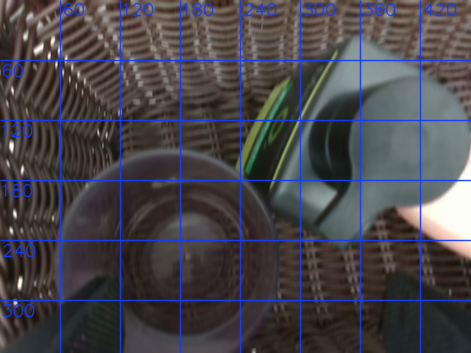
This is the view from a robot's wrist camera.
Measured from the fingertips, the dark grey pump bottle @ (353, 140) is 0.049 m away.
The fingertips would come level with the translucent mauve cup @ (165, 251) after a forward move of 0.095 m.
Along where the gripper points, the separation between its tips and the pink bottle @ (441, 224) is 0.077 m.
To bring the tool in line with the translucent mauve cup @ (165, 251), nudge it left.
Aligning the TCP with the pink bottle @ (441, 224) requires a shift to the right.
